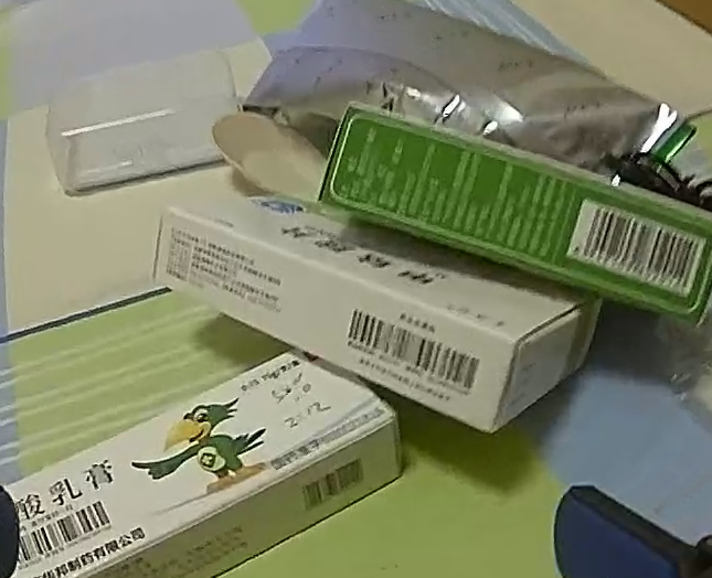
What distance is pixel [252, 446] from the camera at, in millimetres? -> About 208 mm from the camera.
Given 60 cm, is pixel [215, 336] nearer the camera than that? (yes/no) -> yes
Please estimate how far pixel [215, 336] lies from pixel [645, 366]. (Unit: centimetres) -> They're about 14.2 cm apart.
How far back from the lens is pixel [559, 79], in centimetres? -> The depth is 28.5 cm.
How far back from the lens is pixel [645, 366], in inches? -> Its depth is about 9.8 in.
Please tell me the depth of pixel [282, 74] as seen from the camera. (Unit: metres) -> 0.334 m or so.
